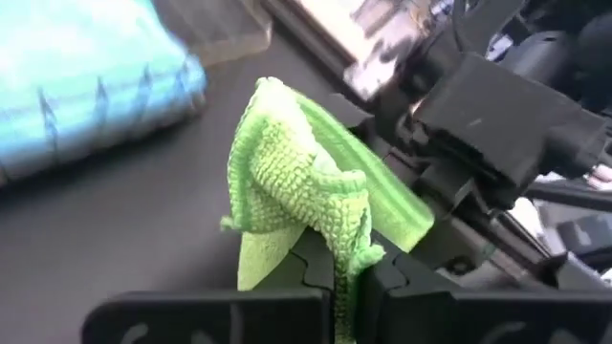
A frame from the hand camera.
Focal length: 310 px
- Could you work out the distance between pixel (273,32) and pixel (420,152)? Measure in inches. Roughly is fine. Digits only.
= 14
- Work out how far pixel (318,50) is from the camera's viewpoint. Measure in inches. Roughly is fine. Digits only.
= 18
- From this vantage point, how far off is pixel (353,287)? Measure in inches. Roughly is fine. Digits only.
= 3
- does pixel (183,98) sit further than 30 inches away from the lens
= no
- Is the separation between pixel (273,32) and the camera under 10 inches?
= no
- How far would I have to move to get from pixel (339,103) to pixel (318,50) in a straight line? Measure in inches. Roughly is fine. Digits only.
= 12
- Which is the closer of the two, pixel (84,174) or pixel (420,152)?
= pixel (420,152)
